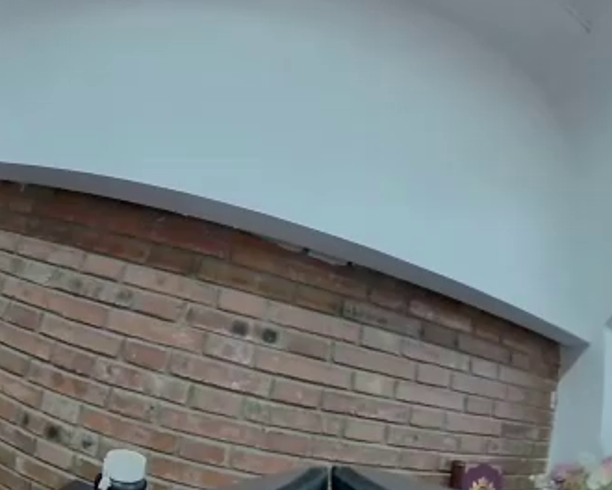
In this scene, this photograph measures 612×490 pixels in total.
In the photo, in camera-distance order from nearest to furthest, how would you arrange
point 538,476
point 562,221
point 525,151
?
point 538,476
point 562,221
point 525,151

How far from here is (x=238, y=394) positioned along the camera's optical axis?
55.5 cm

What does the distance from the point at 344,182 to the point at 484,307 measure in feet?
1.720

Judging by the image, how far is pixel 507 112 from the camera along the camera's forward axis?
1089 mm

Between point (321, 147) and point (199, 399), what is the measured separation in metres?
0.665

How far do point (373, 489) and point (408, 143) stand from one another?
86.7 cm

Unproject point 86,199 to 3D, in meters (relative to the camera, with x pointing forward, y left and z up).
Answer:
(0.692, 0.598, 0.157)

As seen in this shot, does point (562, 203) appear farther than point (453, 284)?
Yes

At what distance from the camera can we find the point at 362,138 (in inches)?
30.05

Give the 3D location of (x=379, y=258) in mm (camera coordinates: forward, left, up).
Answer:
(648, -171, -29)

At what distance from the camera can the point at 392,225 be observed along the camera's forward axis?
2.164 feet

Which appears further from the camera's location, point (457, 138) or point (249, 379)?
point (457, 138)

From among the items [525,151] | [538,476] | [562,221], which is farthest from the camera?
[525,151]

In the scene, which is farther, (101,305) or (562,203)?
(562,203)

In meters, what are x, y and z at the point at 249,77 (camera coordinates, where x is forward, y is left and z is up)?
(0.788, 0.160, 0.485)

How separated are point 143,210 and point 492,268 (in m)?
0.939

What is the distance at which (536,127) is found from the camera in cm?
112.9

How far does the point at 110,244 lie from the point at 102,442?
1.569ft

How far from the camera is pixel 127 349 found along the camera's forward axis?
1.811 feet

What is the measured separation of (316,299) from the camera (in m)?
0.687

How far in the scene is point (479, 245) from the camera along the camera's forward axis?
69.9 cm

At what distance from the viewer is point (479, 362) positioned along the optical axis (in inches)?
27.50

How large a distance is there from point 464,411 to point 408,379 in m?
0.216
